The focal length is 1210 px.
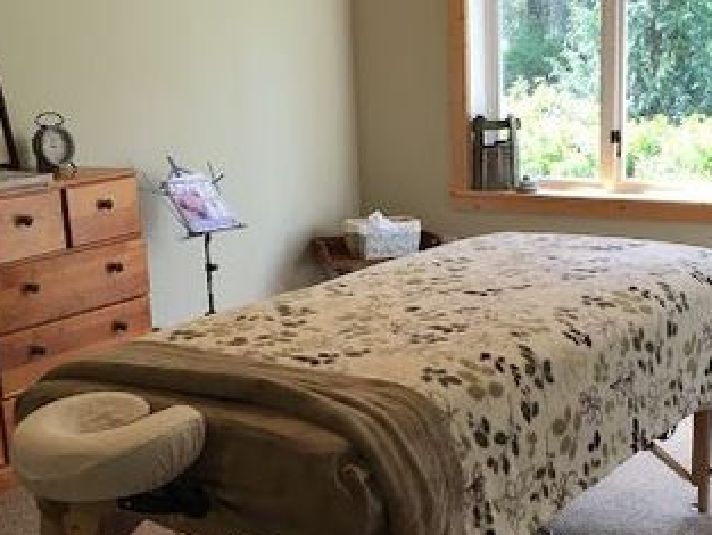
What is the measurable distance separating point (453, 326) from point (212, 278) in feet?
8.86

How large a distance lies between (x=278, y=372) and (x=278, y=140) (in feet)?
10.7

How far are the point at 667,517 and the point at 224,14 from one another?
2791mm

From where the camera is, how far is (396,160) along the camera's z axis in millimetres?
5704

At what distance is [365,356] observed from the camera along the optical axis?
2.25m

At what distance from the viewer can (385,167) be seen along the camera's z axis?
575 cm

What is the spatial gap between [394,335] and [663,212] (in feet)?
9.42

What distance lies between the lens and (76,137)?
4349 millimetres

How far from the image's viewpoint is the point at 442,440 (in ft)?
6.67

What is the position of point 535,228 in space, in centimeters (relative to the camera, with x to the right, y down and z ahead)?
(79, -17, 532)

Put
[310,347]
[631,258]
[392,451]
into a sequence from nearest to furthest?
[392,451]
[310,347]
[631,258]

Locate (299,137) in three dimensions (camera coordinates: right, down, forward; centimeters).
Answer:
(-25, -57, 543)

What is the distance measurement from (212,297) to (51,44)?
3.91ft

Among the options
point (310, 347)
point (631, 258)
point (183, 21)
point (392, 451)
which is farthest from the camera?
point (183, 21)

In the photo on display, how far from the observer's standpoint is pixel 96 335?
3.95 meters

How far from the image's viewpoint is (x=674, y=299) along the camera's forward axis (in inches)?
111

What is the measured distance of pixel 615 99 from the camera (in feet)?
17.0

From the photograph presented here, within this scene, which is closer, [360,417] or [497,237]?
[360,417]

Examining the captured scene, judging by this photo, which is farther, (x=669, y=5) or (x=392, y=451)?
(x=669, y=5)

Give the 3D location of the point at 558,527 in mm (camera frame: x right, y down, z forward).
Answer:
(554, 710, 3244)

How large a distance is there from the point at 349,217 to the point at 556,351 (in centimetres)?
345

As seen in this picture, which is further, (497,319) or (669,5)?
(669,5)

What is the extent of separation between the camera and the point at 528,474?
2.28 m
